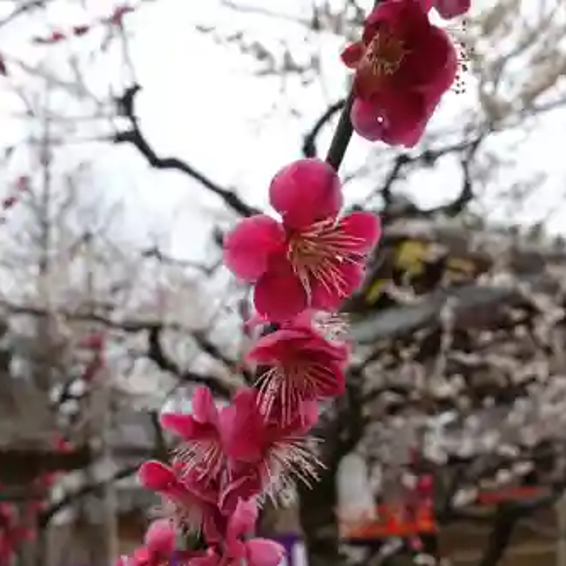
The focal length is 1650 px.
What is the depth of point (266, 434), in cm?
26.4
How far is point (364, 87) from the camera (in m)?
0.26
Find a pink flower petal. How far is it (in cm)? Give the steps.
Pixel: (306, 192)
Edge pixels: (271, 203), (339, 184)
Size in the image = sqrt((339 - 271)^2 + (203 - 184)^2) = 71 px
True size ≈ 1.1 cm
Depth = focal length * true size / size in the image = 1650 * 1.1 / 71 = 25.6 cm
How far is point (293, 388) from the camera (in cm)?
26.1
